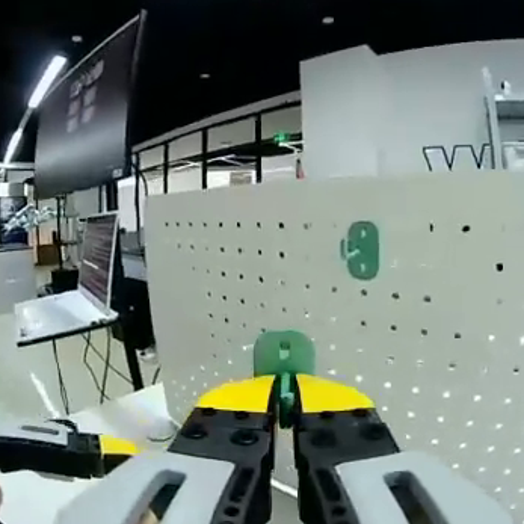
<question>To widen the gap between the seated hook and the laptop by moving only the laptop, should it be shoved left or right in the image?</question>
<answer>left</answer>
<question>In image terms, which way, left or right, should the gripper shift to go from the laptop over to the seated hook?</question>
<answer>right</answer>
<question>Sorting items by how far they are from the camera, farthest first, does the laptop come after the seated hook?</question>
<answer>no</answer>
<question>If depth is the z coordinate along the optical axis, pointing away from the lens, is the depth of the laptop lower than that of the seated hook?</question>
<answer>no</answer>
